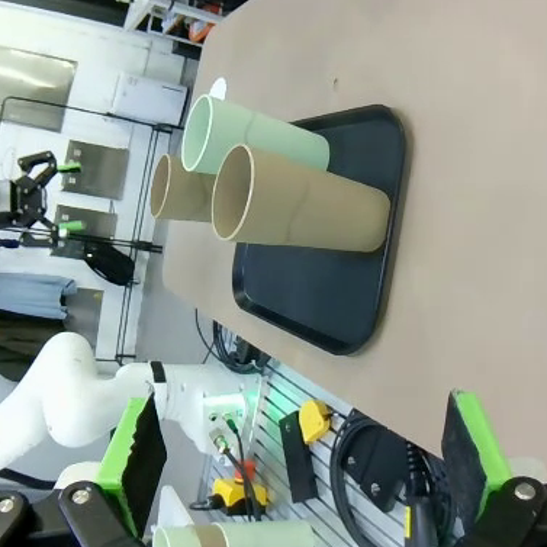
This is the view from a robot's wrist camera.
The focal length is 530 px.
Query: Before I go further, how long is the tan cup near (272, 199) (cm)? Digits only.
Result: 16.7
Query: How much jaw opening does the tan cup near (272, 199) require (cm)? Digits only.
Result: 6.7
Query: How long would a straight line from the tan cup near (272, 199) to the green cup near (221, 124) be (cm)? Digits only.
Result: 14.9
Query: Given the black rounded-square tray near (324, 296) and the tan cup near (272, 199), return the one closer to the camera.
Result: tan cup
